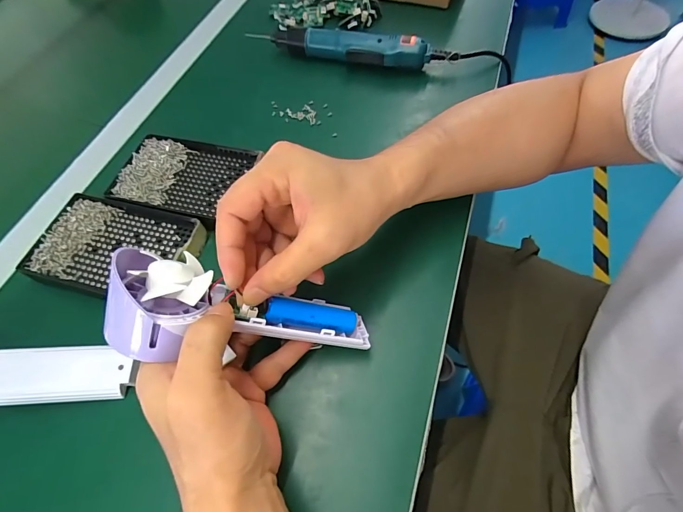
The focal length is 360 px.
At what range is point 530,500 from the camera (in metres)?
0.35

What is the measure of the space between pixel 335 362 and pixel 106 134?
1.276ft

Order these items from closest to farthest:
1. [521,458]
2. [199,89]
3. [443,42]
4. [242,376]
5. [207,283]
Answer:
[207,283], [242,376], [521,458], [199,89], [443,42]

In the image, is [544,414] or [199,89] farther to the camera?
[199,89]

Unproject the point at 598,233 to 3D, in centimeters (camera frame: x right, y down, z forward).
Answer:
(87.6, -7.7, 120.9)

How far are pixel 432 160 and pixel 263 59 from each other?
340mm

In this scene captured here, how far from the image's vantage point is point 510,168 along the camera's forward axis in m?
0.31

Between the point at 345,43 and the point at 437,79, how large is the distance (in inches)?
4.90

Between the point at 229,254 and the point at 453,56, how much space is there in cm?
38.4

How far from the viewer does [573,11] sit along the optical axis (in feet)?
6.05

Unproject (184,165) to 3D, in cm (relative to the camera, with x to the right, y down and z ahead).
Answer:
(-16.4, -9.5, 37.2)

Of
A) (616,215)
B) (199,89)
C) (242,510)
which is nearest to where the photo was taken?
(242,510)

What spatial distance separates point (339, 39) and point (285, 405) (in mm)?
424

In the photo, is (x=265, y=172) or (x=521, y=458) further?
(x=521, y=458)

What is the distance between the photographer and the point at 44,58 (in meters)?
0.56

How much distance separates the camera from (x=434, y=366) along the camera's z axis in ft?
0.92

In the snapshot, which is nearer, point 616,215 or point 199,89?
point 199,89

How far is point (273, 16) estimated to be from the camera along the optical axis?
1.741ft

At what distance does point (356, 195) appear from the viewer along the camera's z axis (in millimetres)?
223

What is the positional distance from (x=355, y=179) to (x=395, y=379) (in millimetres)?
159

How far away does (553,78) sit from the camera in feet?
1.11

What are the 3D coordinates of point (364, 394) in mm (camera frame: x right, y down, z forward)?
(18, 107, 275)

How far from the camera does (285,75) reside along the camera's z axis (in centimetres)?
46.4
